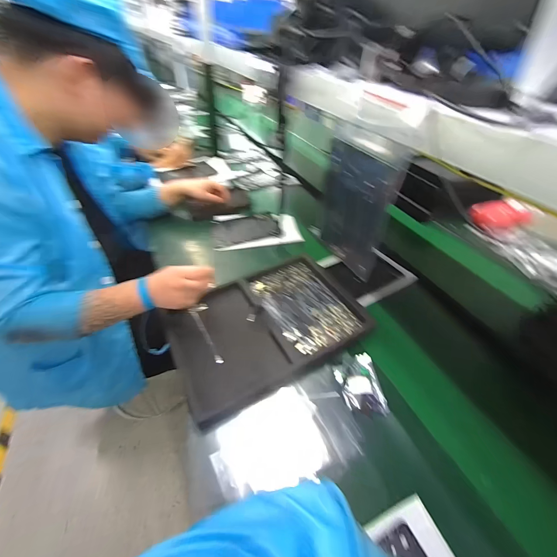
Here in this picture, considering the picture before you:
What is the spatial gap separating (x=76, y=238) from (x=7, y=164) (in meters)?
0.174

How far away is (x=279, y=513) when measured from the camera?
24.4 cm

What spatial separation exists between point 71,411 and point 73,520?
0.354 metres

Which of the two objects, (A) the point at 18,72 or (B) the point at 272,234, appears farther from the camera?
(B) the point at 272,234

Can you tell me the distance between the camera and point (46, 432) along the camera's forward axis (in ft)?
3.245

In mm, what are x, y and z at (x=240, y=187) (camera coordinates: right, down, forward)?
(-167, -398, 1143)

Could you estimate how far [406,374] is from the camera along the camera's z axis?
1.733 feet

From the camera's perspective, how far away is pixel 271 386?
51.7 centimetres

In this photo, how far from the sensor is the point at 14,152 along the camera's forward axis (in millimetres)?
482

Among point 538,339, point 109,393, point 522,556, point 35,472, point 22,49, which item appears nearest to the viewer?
point 522,556

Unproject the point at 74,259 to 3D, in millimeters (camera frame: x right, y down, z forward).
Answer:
(-470, -43, 604)

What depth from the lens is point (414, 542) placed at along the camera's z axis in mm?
366

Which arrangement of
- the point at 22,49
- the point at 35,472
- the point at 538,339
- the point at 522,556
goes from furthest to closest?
the point at 35,472
the point at 538,339
the point at 22,49
the point at 522,556

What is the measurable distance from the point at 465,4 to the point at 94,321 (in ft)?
3.203

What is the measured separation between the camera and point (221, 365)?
0.544 metres

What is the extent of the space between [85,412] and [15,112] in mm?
1045

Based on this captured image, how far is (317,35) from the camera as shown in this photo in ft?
1.811

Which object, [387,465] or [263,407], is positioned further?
[263,407]

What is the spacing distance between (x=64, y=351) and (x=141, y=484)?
67.1 centimetres

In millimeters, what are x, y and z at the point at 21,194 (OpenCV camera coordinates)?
(-482, -157, 490)

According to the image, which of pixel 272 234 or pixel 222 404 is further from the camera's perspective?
pixel 272 234

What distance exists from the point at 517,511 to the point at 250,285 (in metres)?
0.626

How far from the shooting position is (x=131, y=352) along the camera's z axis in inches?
28.63
